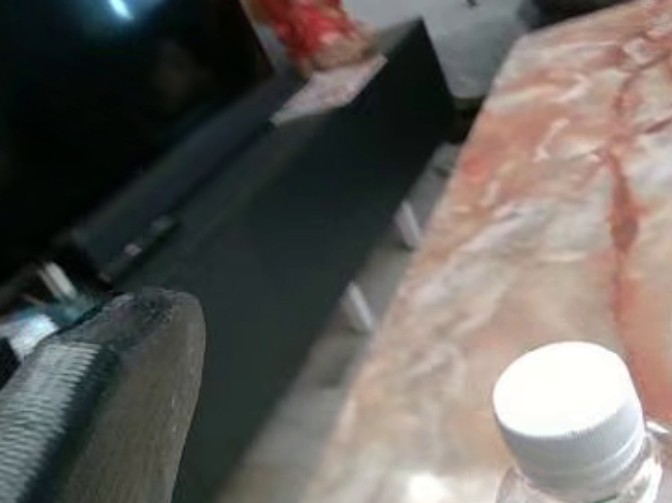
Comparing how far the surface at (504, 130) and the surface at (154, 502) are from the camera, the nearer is the surface at (154, 502).
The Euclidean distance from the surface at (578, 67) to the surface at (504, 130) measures 122 mm.
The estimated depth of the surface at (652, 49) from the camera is 660 mm.
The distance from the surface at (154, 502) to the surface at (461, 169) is 544 mm.
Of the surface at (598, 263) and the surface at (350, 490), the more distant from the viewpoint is the surface at (598, 263).
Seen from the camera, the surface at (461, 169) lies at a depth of 606 mm.
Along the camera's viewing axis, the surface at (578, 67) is 699 mm out.
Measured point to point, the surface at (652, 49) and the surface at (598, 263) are 342 mm apart.
